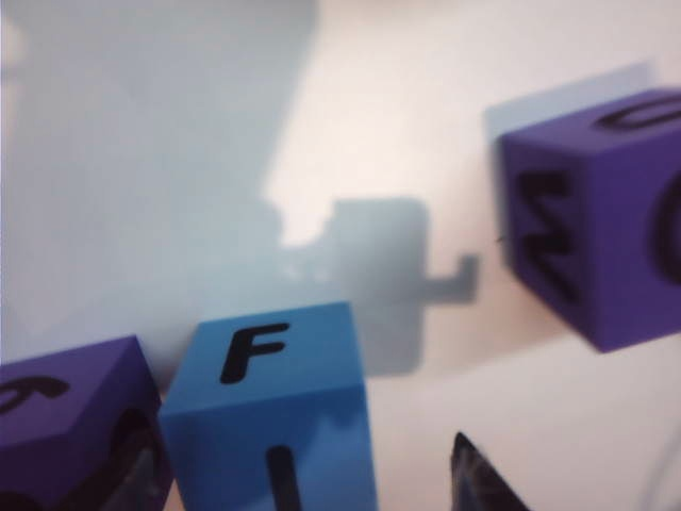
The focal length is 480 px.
If this photo were rotated 90 degrees counterclockwise, would the blue block at (266, 417) end up above or below the purple block at (592, 175)?
=> below
Suppose the purple block at (592, 175) stays put and the blue block at (266, 417) gets nudged toward it. Seen from the camera, does the blue block at (266, 417) slide right or left?
=> right
